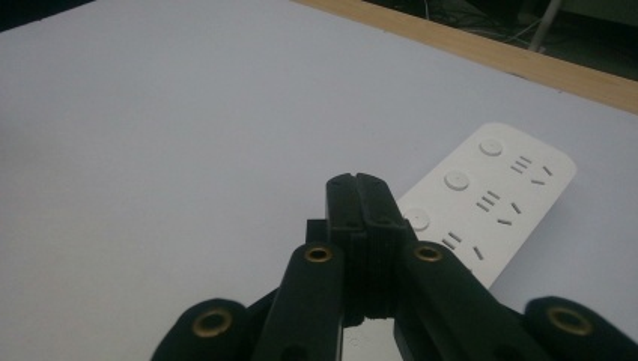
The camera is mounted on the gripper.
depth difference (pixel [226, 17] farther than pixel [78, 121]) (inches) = 5.0
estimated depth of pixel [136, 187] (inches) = 9.9
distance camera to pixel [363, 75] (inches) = 13.2
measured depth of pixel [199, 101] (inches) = 12.5
